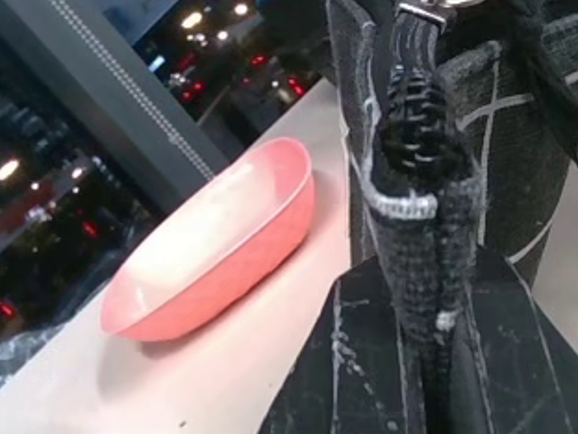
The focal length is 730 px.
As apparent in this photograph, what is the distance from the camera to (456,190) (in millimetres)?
66

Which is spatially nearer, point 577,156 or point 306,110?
point 577,156

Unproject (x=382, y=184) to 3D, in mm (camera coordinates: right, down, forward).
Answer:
(9, -3, 68)

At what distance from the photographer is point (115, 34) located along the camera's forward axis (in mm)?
822

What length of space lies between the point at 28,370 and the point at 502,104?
51.4cm

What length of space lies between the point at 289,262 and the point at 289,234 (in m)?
0.016

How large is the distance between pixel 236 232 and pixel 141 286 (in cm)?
6.4

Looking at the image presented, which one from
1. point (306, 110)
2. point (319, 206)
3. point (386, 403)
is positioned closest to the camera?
point (386, 403)

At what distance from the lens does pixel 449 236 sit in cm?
6.7

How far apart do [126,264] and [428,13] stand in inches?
15.39

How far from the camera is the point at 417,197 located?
6.6 centimetres

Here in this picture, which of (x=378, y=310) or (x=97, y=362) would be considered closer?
(x=378, y=310)

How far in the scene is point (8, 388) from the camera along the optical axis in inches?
21.98

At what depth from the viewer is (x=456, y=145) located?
0.068 m

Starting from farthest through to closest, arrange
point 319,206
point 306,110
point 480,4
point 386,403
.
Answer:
1. point 306,110
2. point 319,206
3. point 480,4
4. point 386,403

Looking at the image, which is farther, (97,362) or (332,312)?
(97,362)

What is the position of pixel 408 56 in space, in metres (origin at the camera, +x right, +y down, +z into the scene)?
(0.014, -0.018, 0.084)

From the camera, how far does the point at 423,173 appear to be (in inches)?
2.63

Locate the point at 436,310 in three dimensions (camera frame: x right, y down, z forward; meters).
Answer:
(0.014, 0.009, 0.069)

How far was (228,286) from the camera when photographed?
0.376 m

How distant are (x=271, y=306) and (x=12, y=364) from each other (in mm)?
590

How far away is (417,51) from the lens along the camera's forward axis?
8.4 cm
